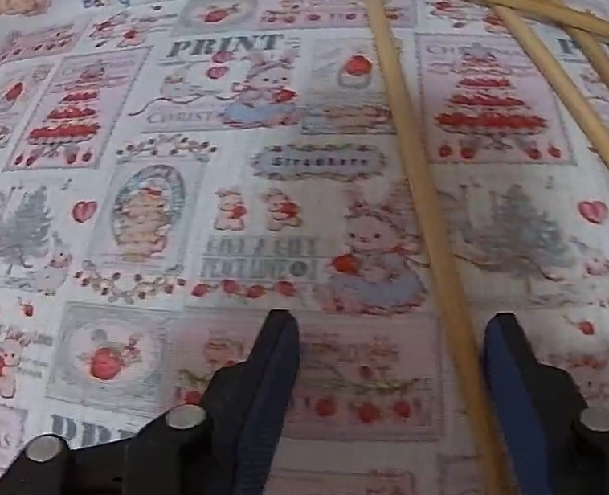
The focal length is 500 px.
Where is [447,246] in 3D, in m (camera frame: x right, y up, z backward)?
(0.042, 0.000, -0.140)

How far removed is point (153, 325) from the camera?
5.55 inches

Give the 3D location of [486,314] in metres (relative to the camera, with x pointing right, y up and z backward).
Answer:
(0.049, -0.019, -0.128)

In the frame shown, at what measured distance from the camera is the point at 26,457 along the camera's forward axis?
6.7cm

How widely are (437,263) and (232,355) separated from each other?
0.063 metres

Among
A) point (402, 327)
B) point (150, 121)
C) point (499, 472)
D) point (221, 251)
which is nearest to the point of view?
point (499, 472)

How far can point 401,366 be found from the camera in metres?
0.125

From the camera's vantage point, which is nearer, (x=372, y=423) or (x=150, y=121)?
(x=372, y=423)

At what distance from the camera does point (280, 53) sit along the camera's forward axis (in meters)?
0.195

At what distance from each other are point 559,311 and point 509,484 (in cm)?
5.1

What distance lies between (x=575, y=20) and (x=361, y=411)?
18.8 centimetres

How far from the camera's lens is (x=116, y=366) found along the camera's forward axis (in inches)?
5.36

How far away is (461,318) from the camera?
0.128 m

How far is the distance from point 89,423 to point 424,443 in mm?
93

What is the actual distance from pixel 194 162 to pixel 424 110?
3.32 inches

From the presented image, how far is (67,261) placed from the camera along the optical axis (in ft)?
0.515

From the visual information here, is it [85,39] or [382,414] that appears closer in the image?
[382,414]

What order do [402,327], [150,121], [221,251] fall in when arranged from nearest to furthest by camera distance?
[402,327], [221,251], [150,121]

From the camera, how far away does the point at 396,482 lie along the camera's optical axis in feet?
0.362

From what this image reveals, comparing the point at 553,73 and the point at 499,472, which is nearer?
the point at 499,472

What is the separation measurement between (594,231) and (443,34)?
107 millimetres

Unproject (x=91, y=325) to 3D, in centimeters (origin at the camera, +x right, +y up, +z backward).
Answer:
(-6.7, -2.5, -14.4)

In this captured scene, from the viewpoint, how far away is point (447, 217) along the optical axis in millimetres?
145
